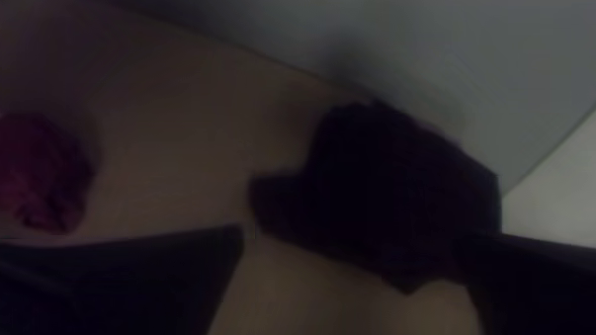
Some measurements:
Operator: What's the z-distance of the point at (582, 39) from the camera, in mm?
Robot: approx. 438 mm
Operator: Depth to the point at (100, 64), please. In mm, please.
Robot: approx. 428 mm
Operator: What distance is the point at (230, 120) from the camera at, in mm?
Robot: approx. 440 mm
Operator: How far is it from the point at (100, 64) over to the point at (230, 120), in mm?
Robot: approx. 228 mm
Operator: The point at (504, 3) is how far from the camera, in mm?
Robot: approx. 453 mm
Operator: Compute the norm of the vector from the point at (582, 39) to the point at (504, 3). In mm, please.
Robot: approx. 188 mm
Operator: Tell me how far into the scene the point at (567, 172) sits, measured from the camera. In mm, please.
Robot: approx. 687 mm
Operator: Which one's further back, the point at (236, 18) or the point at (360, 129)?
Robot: the point at (236, 18)
